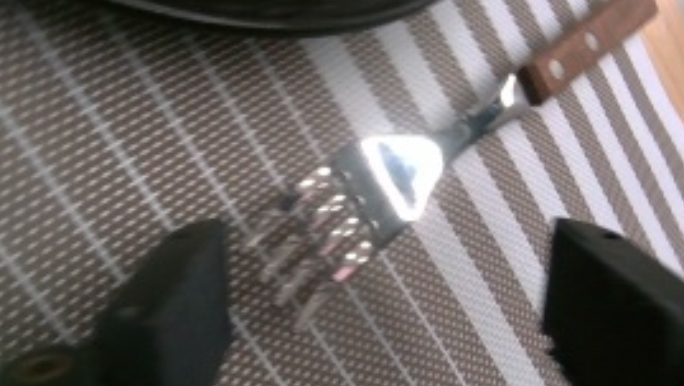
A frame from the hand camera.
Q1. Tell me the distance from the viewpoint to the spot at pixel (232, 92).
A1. 116 mm

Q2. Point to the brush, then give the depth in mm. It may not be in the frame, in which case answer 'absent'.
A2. absent

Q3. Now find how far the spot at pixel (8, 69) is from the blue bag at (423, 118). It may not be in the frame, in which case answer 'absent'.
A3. absent

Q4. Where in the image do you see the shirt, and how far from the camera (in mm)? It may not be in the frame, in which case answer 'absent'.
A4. absent

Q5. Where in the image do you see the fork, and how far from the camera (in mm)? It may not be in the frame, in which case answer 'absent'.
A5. (372, 194), 131 mm

